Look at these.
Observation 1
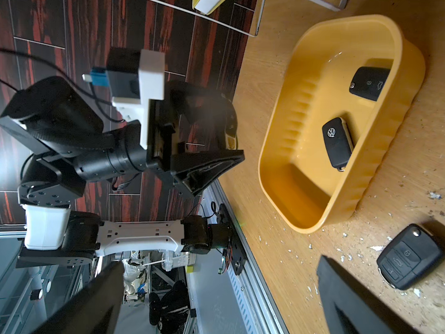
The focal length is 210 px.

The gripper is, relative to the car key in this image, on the left.
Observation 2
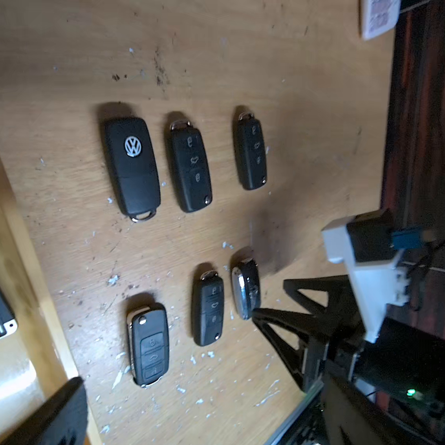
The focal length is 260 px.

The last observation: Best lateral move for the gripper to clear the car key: right.
